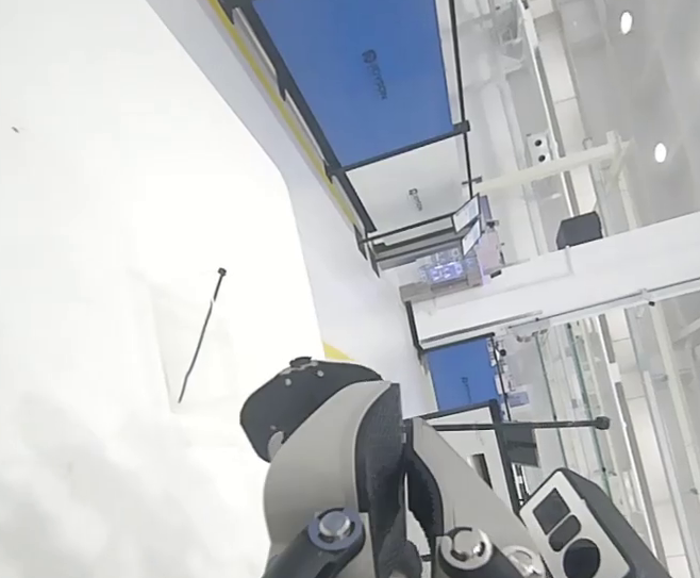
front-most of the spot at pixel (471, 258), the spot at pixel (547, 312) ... the spot at pixel (547, 312)
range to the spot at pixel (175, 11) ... 2.0 m
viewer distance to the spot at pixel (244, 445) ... 0.4 m
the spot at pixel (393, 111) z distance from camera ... 3.0 m
